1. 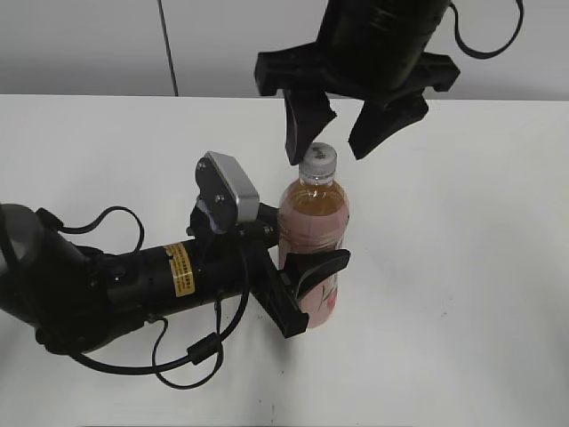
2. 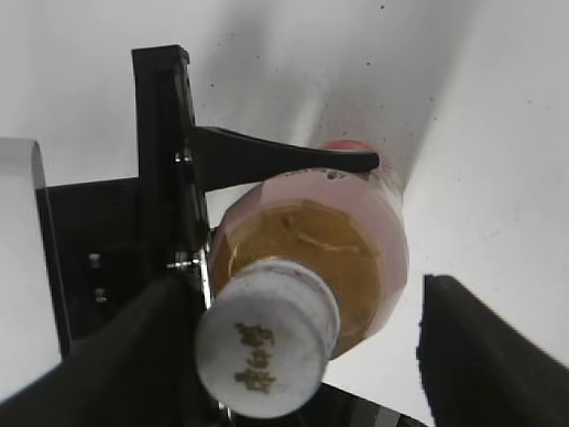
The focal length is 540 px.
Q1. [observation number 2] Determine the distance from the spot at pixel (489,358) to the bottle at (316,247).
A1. approx. 0.064 m

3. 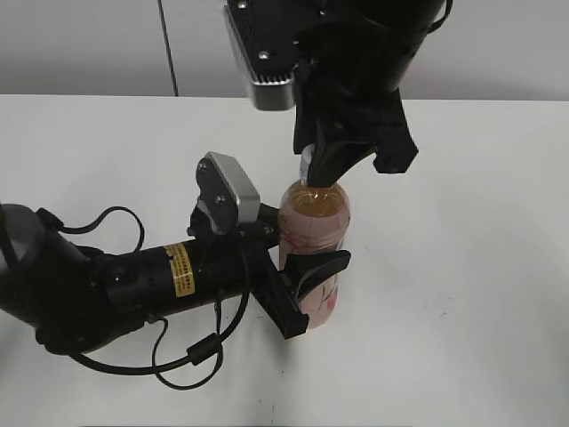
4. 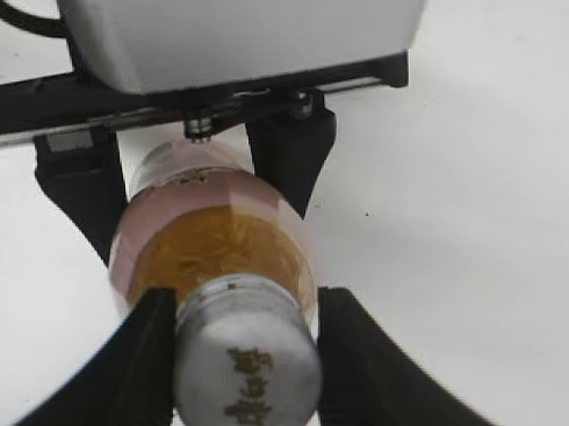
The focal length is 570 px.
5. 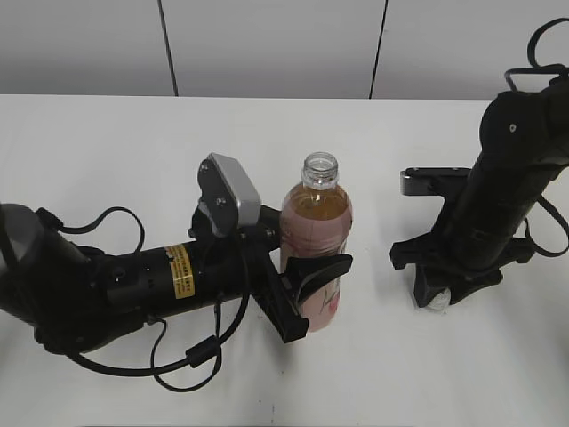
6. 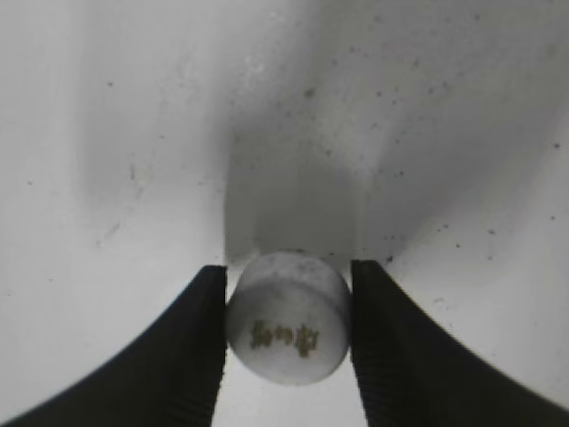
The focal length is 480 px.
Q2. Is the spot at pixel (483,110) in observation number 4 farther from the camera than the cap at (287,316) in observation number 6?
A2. yes

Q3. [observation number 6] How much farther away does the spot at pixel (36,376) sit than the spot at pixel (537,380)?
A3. approx. 0.028 m

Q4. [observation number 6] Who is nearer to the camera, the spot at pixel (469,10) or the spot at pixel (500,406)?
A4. the spot at pixel (500,406)

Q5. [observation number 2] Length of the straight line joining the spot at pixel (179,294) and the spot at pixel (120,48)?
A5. approx. 0.258 m

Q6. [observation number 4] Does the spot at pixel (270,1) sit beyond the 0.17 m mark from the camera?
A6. no

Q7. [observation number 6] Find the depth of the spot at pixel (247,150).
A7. approx. 0.113 m

